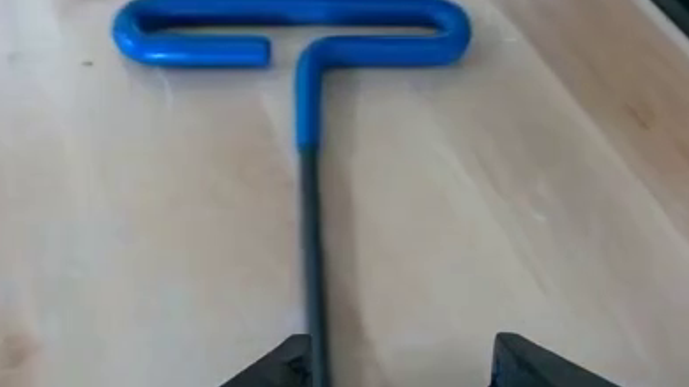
Which half, bottom or top, does the blue-handled hex key @ 156,15 occupy after the frame is given a three-quarter turn clockwise?
[A] top
[B] bottom
[B]
If the image were rotated 180 degrees, which side would the blue-handled hex key @ 156,15 be on, right or left?
[A] left
[B] right
[B]
